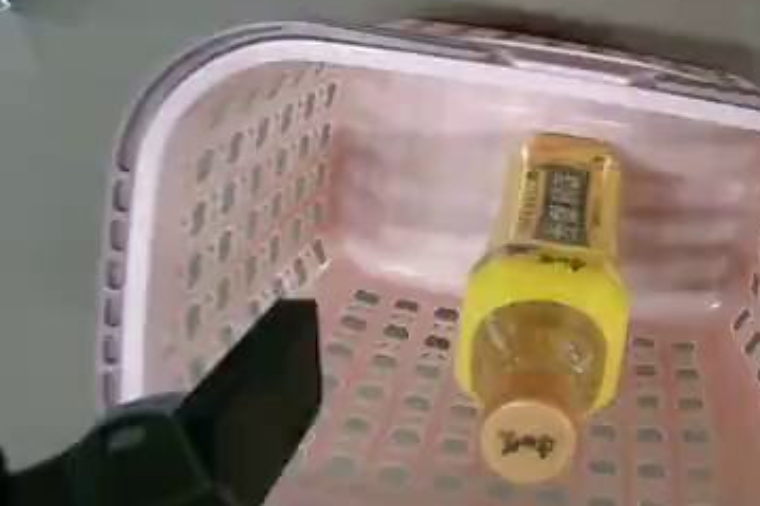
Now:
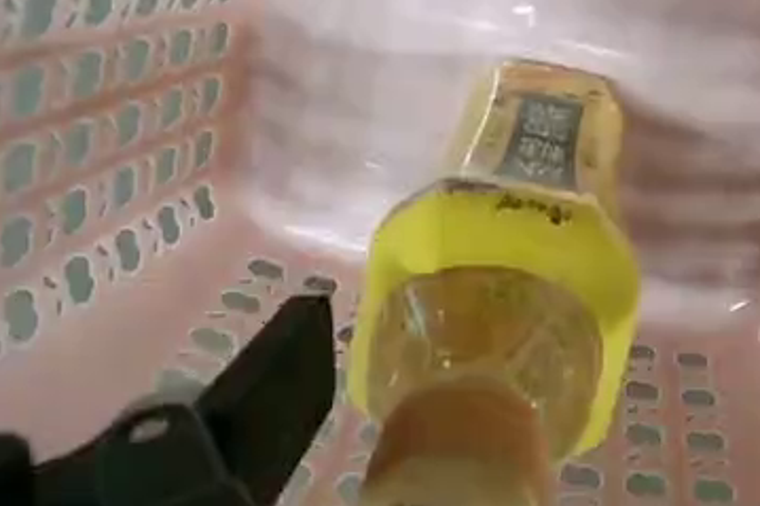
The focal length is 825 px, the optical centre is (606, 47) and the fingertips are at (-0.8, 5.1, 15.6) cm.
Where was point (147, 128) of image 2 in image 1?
[286, 205]
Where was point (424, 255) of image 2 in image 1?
[497, 295]
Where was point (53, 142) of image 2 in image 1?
[241, 226]
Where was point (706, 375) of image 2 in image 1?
[692, 357]
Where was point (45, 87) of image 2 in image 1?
[237, 193]
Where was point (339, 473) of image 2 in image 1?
[439, 435]
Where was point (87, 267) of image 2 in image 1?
[258, 305]
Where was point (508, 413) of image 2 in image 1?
[554, 388]
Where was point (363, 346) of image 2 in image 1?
[463, 351]
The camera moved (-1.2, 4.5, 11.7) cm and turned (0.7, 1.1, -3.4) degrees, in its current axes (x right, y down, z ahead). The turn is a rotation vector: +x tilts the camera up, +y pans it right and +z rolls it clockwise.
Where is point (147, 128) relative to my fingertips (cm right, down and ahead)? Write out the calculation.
Match in image 1: (286, 205)
Lens distortion: small
Without the rotation = (286, 205) rotated by (-0.7, -1.1, 3.4) degrees = (258, 197)
Parallax in x = 258 − 147 = 111 px
Pixels from centre = 258 − 606 = -348 px
Depth = (focal length × move right − pixels from centre × move ahead) ÷ parallax = (825 × (-1.2) − (-348) × 11.7) ÷ 111 = (-990 − (-4071.6)) ÷ 111 = 3081.6 ÷ 111 = 27.8 cm
Right of the camera ≈ -15.7 cm
Down from the camera ≈ 2.7 cm
Offset = (right, down, depth) − fingertips = (-15.7, 2.7, 27.8) − (-0.8, 5.1, 15.6) = (-14.9, -2.4, 12.2) cm
Between the fingers? no
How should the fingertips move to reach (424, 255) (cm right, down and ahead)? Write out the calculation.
Match in image 1: (497, 295)
Lens distortion: small
Without the rotation = (497, 295) rotated by (-0.7, -1.1, 3.4) degrees = (465, 299)
Parallax in y = 299 − 255 = 44 px
Pixels from centre = 299 − 47 = 252 px
Depth = (focal length × move down − pixels from centre × move ahead) ÷ parallax = (825 × 4.5 − 252 × 11.7) ÷ 44 = (3712.5 − 2948.4) ÷ 44 = 764.1 ÷ 44 = 17.4 cm
Right of the camera = (x − centre x) × depth ÷ focal length = (424 − 606) × 17.4 ÷ 825 = -3.8 cm
Down from the camera = (y − centre y) × depth ÷ focal length = (255 − 47) × 17.4 ÷ 825 = 4.4 cm
Offset = (right, down, depth) − fingertips = (-3.8, 4.4, 17.4) − (-0.8, 5.1, 15.6) = (-3.0, -0.7, 1.8) cm
Between the fingers? no
